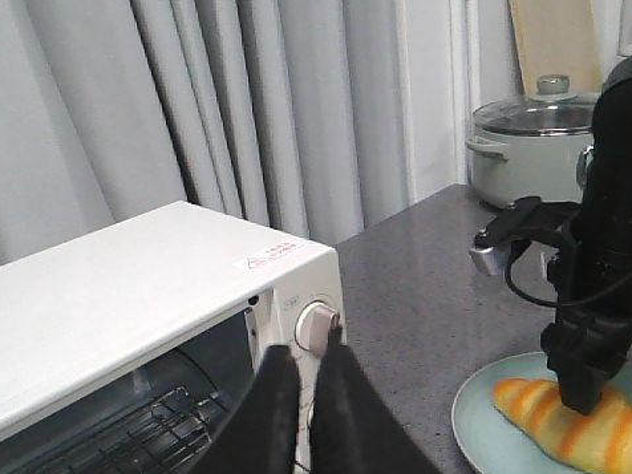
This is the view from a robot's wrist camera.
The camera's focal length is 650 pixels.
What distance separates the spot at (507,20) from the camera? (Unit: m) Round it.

1.13

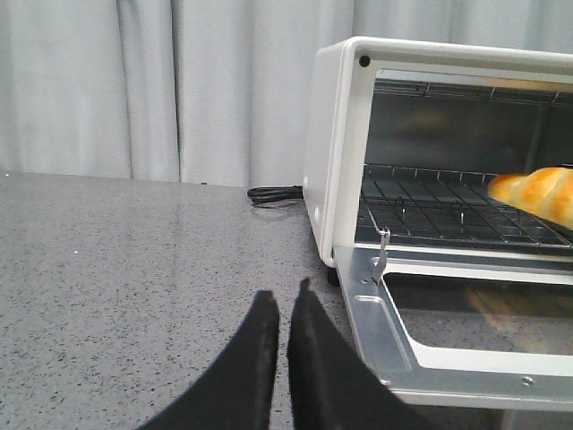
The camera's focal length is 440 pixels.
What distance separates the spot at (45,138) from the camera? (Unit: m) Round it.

0.67

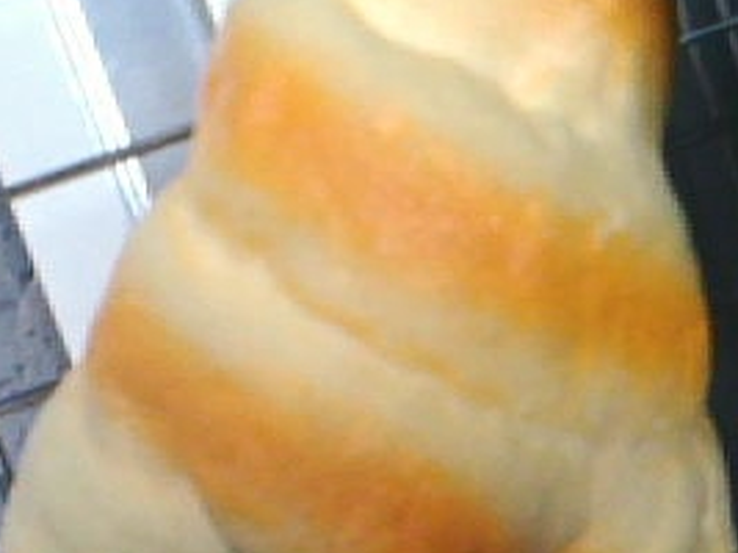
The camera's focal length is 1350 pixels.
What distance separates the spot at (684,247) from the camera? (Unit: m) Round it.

0.12

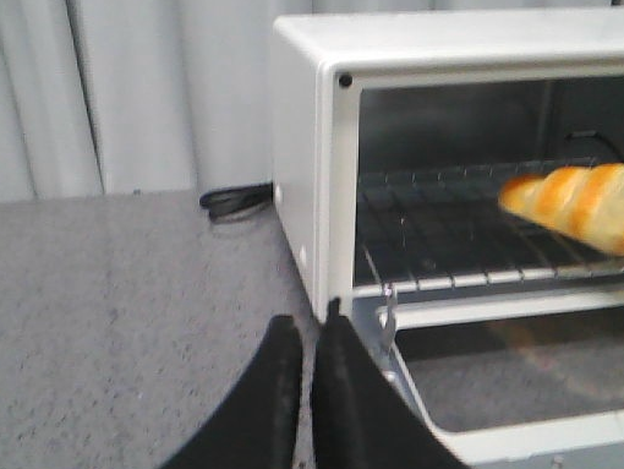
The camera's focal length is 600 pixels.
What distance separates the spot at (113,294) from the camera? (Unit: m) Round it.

0.51

